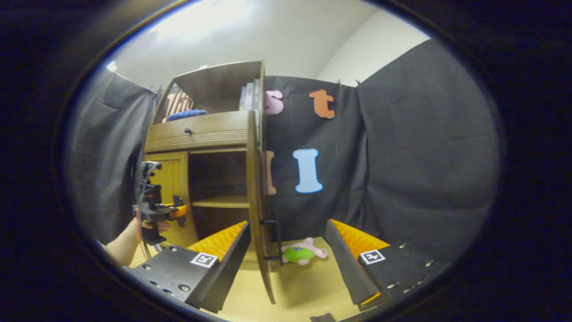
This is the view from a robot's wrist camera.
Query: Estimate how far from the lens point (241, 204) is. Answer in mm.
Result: 495
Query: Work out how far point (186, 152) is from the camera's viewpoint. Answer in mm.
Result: 450
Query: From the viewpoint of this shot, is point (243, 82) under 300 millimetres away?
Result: No
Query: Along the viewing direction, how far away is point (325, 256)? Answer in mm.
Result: 516
